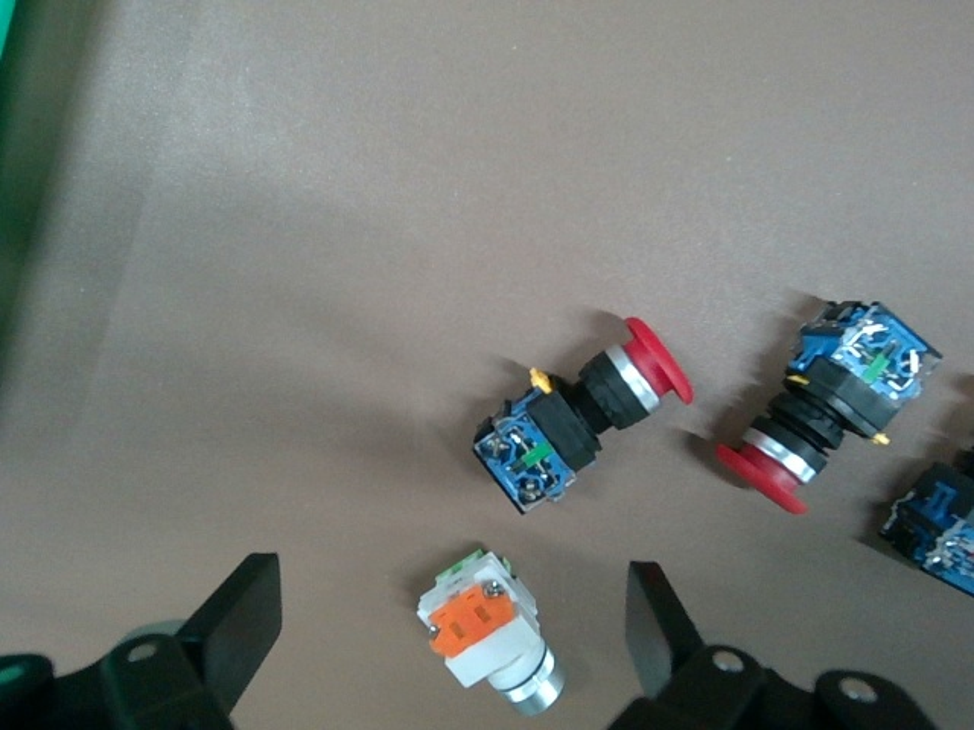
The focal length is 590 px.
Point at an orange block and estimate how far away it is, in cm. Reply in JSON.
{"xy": [487, 645], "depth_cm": 22.4}
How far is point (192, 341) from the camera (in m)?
0.235
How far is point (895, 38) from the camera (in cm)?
21.4
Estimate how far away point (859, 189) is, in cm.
22.3
